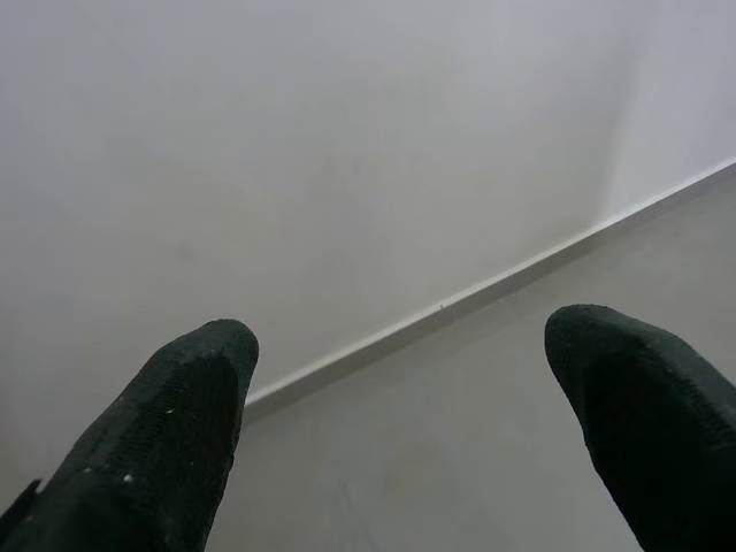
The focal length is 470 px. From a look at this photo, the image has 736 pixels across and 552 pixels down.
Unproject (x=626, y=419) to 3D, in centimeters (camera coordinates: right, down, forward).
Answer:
(4.1, 2.3, 7.5)

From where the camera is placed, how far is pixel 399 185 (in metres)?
0.77

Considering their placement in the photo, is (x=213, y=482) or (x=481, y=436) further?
(x=481, y=436)

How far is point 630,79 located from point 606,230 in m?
0.39

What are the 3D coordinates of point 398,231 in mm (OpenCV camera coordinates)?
(46, -75, 823)

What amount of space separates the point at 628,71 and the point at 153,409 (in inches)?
40.76

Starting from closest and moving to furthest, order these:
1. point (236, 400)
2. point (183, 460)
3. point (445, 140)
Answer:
point (183, 460), point (236, 400), point (445, 140)

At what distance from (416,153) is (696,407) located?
72.8 centimetres

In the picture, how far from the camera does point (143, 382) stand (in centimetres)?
7.3

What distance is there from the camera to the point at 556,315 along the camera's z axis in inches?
4.05

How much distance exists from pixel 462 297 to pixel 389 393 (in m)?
0.27

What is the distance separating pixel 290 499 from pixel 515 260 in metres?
0.68

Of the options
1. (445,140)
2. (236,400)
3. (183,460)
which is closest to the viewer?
(183,460)

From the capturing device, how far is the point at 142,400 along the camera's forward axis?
0.07m

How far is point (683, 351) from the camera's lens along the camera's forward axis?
0.07 meters

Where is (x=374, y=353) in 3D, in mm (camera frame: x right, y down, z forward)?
(5, 160, 950)

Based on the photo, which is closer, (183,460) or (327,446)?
(183,460)

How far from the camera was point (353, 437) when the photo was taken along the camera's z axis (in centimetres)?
84.4

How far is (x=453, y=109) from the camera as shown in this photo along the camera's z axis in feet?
2.45

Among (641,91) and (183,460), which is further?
(641,91)

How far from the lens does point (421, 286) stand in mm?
941

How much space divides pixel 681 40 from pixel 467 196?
52.1 centimetres

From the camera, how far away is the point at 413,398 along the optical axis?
0.89 m
